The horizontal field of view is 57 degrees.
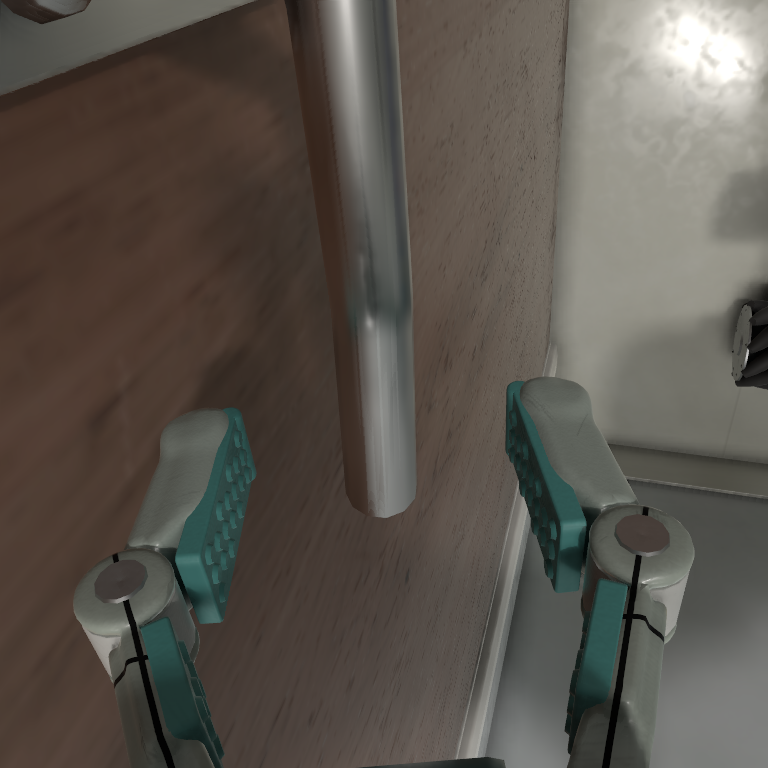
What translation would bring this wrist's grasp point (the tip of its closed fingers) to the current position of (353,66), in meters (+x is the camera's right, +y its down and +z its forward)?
(-0.003, -0.057, -0.021)

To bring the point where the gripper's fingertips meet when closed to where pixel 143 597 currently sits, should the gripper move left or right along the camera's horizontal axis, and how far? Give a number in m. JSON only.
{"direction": "left", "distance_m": 0.030}

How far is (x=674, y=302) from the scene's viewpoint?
118.7 cm

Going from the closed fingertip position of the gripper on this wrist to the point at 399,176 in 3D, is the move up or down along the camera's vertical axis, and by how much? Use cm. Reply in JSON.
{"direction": "up", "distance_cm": 4.5}

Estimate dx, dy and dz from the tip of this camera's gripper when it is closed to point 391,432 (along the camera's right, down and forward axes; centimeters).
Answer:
(0.2, -0.3, 2.1)

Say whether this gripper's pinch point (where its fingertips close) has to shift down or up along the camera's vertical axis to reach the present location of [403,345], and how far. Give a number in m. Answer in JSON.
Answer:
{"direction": "up", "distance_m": 0.019}

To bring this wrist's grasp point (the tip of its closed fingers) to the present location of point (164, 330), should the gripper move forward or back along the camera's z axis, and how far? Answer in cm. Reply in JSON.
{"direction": "forward", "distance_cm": 4.5}

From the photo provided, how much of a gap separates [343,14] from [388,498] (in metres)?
0.10

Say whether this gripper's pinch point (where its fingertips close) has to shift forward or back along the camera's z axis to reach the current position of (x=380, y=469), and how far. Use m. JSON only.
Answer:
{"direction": "forward", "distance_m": 0.028}

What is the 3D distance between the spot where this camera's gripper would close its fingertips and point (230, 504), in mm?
26

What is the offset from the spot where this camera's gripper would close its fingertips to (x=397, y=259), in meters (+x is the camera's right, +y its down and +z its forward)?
(0.003, -0.033, -0.003)

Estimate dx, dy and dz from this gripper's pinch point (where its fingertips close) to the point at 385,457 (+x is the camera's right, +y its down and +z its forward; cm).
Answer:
(0.1, 0.3, 2.6)

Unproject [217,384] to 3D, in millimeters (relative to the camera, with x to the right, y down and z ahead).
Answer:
(-45, 0, 190)

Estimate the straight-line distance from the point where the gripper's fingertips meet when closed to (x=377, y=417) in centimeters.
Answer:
1.8

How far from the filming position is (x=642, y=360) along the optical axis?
1.27 m

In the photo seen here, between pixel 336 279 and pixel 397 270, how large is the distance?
0.034 feet

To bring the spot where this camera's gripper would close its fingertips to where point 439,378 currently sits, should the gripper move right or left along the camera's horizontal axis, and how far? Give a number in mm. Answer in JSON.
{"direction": "right", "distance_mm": 37}

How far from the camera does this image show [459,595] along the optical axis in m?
0.62

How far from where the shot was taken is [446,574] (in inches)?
21.66
